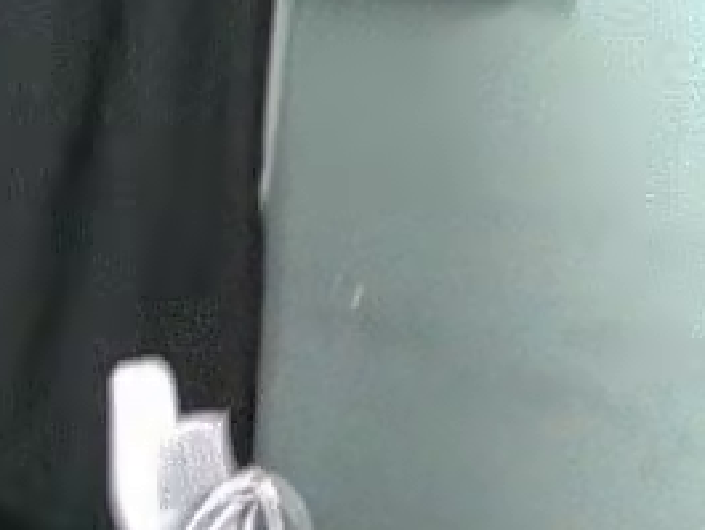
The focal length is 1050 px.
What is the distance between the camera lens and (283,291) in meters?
1.035

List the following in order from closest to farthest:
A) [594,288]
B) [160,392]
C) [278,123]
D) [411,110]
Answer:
[160,392], [594,288], [411,110], [278,123]

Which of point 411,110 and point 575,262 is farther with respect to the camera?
point 411,110

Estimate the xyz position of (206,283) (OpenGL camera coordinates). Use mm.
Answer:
(-138, -19, -1003)

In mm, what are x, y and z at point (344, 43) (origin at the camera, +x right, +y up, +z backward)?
(-6, 199, -967)

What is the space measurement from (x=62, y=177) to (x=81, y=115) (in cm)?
5.5

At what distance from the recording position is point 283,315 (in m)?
1.037

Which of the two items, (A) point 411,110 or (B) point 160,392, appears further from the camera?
(A) point 411,110

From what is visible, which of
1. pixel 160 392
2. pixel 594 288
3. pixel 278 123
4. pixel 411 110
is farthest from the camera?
pixel 278 123

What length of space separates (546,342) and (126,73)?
43.3cm

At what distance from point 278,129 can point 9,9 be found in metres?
0.268

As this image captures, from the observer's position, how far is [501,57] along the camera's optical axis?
34.36 inches

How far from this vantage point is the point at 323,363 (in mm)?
1011

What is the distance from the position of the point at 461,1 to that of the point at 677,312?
315 millimetres

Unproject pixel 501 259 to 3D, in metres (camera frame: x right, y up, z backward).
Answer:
(0.126, 0.004, -0.886)

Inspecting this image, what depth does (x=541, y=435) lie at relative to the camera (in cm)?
87.5

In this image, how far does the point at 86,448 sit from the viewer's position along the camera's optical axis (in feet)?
3.309

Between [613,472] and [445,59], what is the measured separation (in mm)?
374

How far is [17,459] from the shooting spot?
37.98 inches

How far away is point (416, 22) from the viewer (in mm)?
919

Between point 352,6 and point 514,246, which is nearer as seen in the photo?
point 514,246

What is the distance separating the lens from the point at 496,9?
87.2 cm

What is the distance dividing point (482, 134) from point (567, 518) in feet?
1.086
